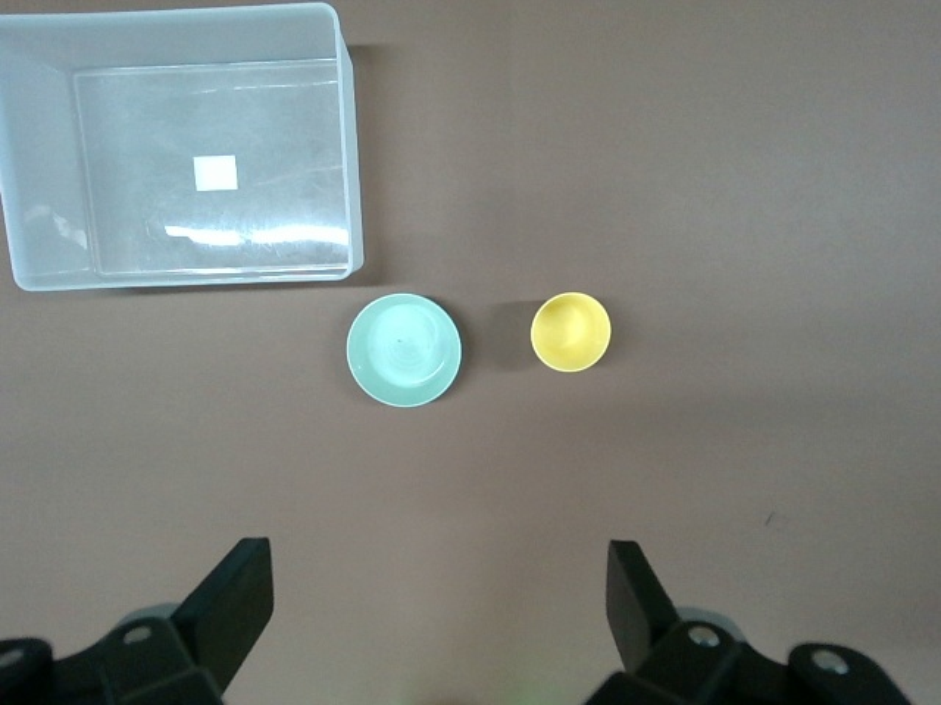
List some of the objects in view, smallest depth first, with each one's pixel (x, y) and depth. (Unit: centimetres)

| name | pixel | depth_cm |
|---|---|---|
| clear plastic bin | [184, 146] | 60.4 |
| yellow cup | [571, 332] | 61.1 |
| teal bowl | [403, 350] | 63.5 |

